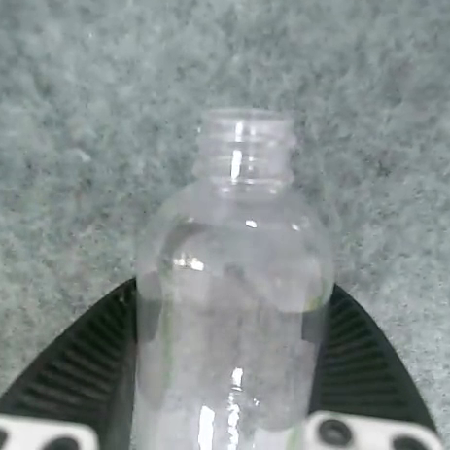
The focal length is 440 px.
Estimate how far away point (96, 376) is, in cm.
9.1
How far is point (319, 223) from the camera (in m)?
0.134
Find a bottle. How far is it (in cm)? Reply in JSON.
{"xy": [235, 260], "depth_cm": 11.1}
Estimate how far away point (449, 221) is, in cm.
13.9
